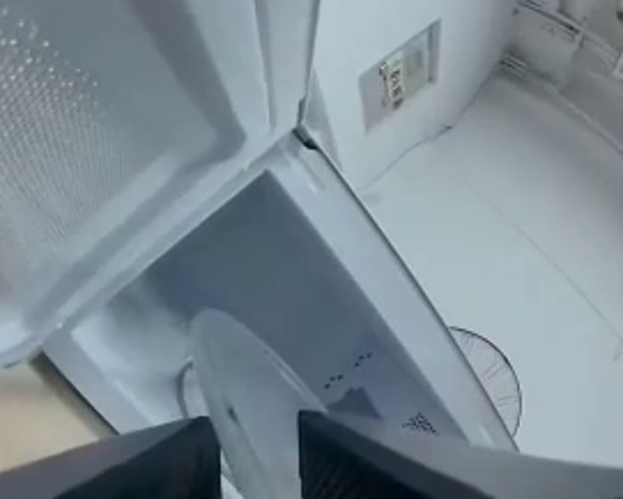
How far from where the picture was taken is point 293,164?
206mm

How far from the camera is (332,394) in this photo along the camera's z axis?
451 millimetres

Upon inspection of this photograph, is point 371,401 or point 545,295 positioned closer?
point 371,401

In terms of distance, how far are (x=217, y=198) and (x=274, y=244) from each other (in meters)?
0.274

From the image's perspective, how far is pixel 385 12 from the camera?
4.066 feet

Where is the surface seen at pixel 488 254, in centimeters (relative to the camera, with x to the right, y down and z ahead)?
(102.4, 2.8, 195.2)

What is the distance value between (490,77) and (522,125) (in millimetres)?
422

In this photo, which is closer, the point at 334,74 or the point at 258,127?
the point at 258,127

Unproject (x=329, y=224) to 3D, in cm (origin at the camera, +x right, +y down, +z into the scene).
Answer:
(1.2, -1.6, 21.6)

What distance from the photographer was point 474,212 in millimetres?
2045

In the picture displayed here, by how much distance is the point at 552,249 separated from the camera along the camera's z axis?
1.889 m

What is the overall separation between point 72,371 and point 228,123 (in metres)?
0.203

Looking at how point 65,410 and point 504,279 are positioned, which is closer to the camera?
point 65,410

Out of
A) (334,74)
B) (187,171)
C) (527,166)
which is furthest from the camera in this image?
(527,166)

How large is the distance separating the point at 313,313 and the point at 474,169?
203.6cm

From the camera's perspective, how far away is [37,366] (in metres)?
0.201

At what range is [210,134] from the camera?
13.0cm

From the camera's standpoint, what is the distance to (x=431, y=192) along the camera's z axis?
2.132 m

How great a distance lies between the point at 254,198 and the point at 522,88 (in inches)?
103.95

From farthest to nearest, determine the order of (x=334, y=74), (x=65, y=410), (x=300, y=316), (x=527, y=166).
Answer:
(x=527, y=166) → (x=334, y=74) → (x=300, y=316) → (x=65, y=410)

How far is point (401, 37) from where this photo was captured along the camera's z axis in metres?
1.415

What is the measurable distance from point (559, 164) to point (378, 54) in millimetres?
1484

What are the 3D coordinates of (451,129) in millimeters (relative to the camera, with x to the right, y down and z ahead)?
(958, -793, 2245)
